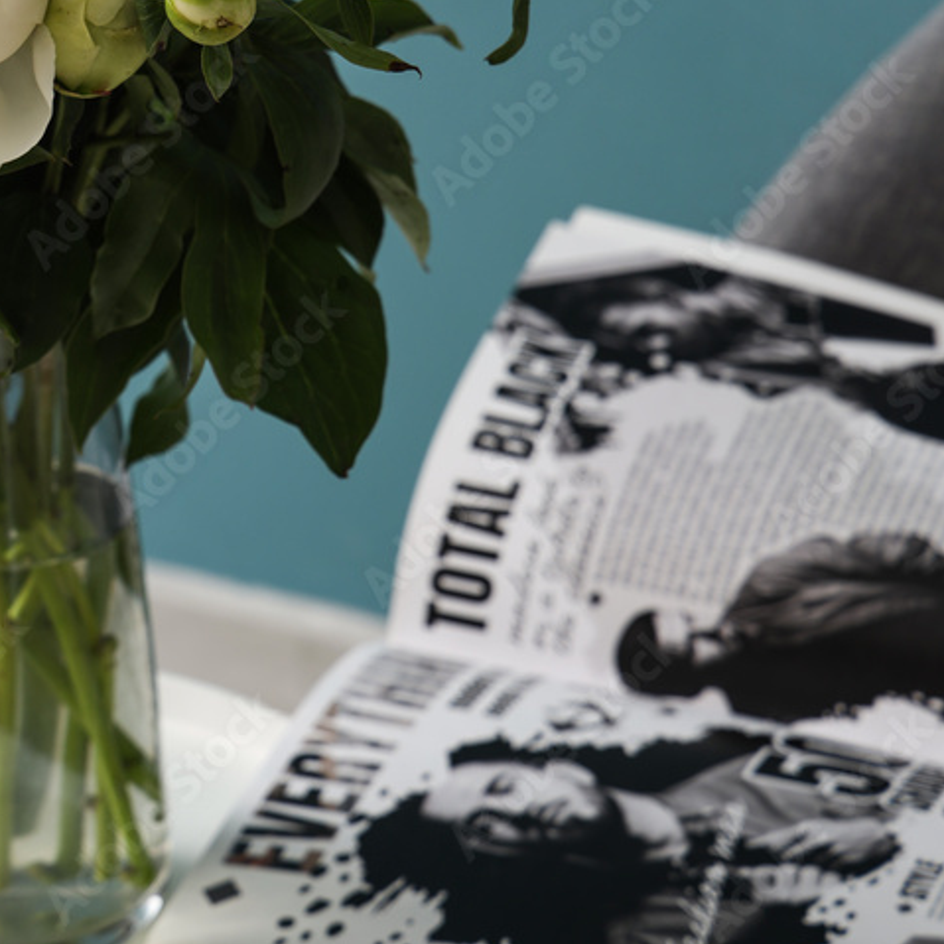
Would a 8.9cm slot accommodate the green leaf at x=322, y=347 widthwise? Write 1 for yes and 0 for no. 1
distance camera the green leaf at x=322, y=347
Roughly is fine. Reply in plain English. The camera's distance to the green leaf at x=322, y=347 comes out to 93cm.
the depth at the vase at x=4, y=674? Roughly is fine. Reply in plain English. Along the camera's viewing axis, the vase at x=4, y=674 is 99cm out.
